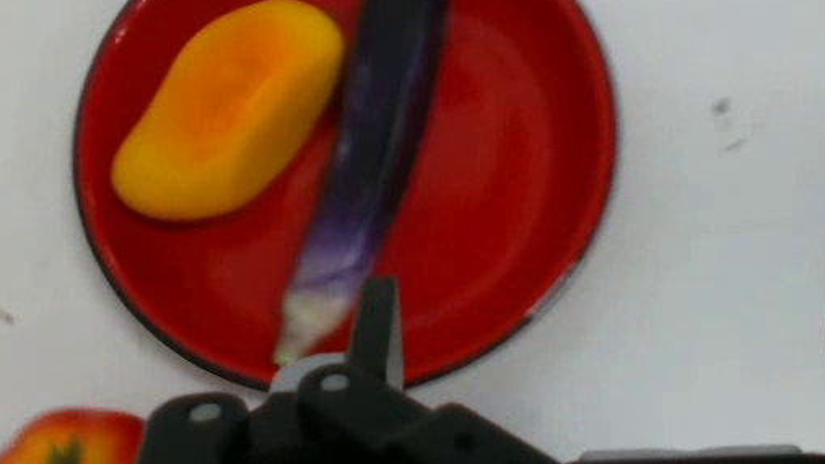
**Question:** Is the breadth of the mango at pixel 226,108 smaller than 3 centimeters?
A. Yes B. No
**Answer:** B

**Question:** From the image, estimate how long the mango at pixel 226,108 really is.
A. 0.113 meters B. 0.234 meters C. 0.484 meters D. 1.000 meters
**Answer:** A

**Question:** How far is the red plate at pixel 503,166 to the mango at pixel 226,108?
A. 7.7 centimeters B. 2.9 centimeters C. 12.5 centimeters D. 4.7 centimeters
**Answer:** C

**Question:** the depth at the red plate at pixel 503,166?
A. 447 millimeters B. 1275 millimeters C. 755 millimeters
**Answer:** A

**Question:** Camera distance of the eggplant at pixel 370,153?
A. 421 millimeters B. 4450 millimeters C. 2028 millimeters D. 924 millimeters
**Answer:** A

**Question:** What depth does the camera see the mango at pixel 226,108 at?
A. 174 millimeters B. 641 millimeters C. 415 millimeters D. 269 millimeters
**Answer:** C

